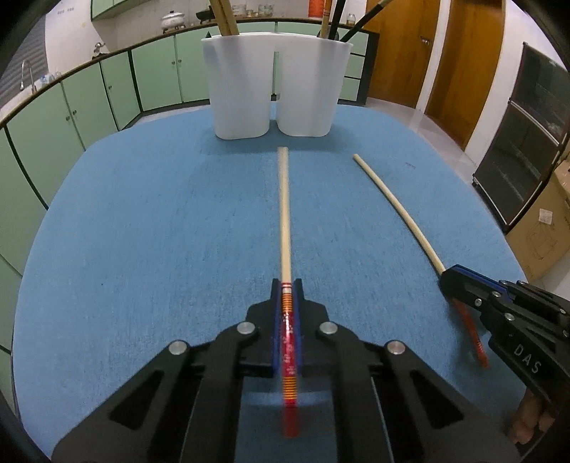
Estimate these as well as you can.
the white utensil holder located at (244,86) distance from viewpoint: 6.9 inches
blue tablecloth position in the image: (142,232)
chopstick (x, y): (284,213)
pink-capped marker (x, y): Not visible
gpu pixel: Not in this picture
